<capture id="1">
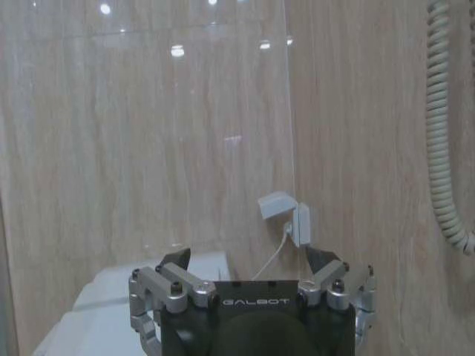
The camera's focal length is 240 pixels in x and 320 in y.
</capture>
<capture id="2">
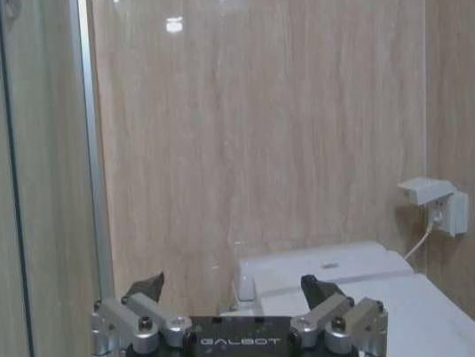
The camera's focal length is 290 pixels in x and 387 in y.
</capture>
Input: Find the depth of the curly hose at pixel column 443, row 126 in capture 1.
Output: Roughly 0.237 meters.
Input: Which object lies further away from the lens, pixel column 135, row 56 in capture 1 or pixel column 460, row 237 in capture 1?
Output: Pixel column 135, row 56 in capture 1, by depth.
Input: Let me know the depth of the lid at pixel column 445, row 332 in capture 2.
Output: Maybe 0.547 meters.
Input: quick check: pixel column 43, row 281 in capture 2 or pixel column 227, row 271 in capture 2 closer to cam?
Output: Pixel column 43, row 281 in capture 2, by the look of it.
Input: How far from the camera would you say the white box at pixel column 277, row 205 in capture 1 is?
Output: The depth is 0.764 meters.
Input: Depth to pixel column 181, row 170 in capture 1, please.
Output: About 0.876 meters from the camera.
